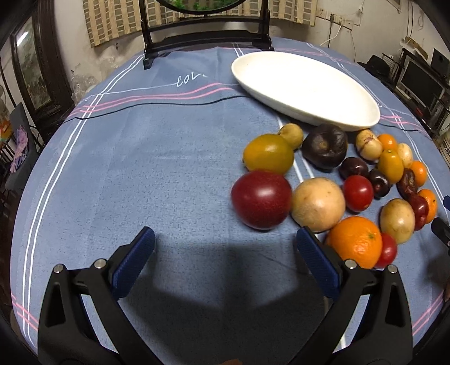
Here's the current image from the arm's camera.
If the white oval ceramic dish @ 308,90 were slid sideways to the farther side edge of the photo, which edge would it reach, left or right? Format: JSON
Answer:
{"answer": "left"}
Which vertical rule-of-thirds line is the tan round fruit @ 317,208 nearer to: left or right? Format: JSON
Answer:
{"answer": "right"}
